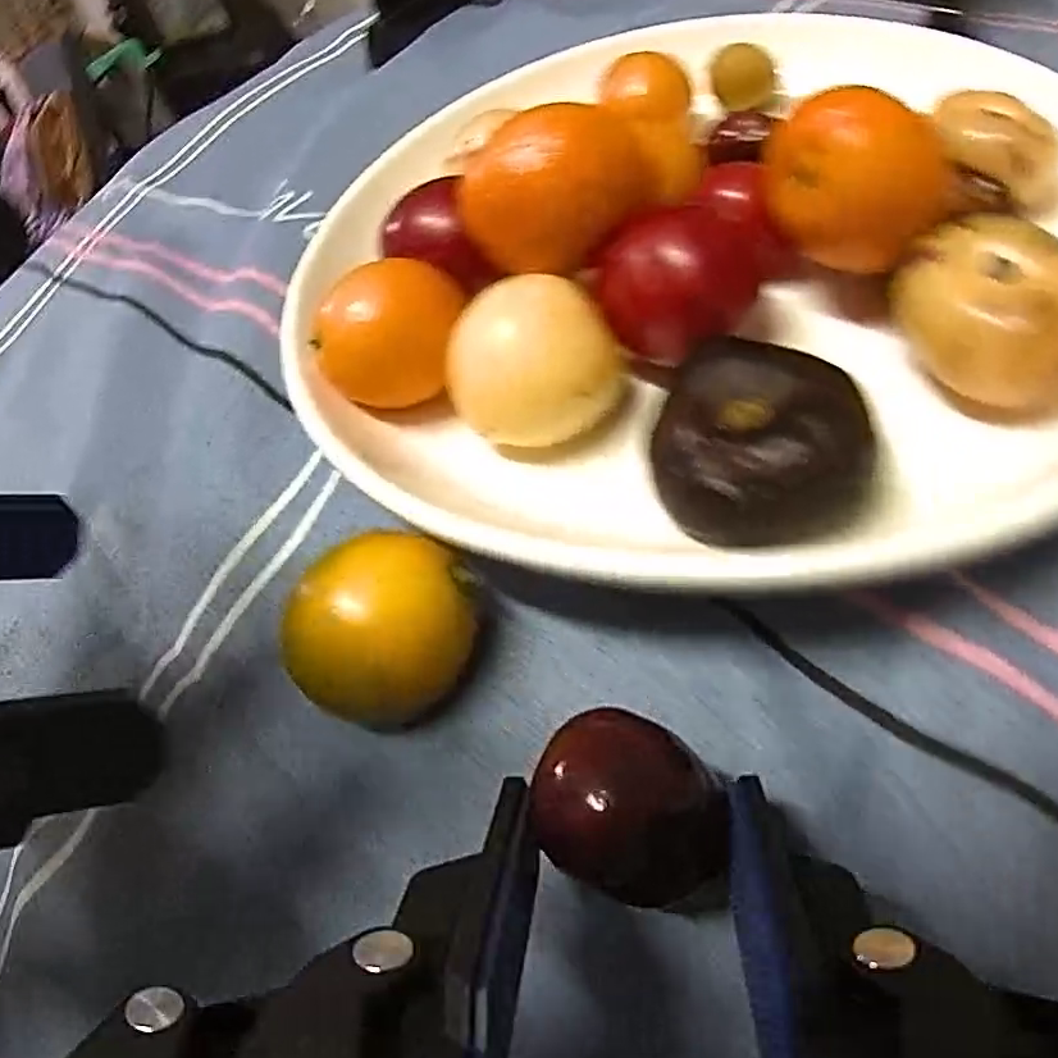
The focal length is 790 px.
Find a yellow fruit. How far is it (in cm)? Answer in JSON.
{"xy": [379, 629], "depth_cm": 13.9}
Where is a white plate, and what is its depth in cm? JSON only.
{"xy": [963, 484], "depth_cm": 15.1}
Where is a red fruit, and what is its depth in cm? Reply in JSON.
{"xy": [679, 277], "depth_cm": 15.7}
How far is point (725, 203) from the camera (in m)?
0.177
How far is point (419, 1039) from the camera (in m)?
0.068
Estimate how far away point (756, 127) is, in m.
0.193
